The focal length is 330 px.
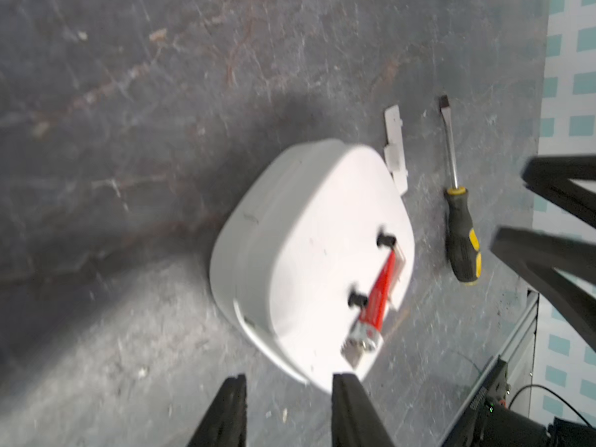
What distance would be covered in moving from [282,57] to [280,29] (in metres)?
0.01

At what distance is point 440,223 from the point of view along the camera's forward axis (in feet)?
0.97

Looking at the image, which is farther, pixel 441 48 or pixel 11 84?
pixel 441 48

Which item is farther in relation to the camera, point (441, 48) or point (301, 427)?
point (441, 48)

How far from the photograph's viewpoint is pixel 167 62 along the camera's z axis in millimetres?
113

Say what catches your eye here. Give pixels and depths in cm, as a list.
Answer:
- red battery [380,288]: 15.6 cm
- alarm [298,240]: 11.7 cm

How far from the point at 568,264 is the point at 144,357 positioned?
18.2cm

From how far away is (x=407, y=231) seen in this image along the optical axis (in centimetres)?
17.0

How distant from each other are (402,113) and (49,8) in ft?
0.65

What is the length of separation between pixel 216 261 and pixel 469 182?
0.29 m

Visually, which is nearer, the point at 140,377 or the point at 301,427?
the point at 140,377

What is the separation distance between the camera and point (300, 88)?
16.0 centimetres

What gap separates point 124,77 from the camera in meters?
0.10

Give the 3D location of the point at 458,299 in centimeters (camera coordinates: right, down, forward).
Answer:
(16.1, 7.1, 34.8)

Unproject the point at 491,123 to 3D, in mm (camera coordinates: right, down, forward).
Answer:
(203, -100, 358)

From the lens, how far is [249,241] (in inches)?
4.76

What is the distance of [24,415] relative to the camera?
0.318 ft

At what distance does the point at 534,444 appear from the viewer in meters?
0.38
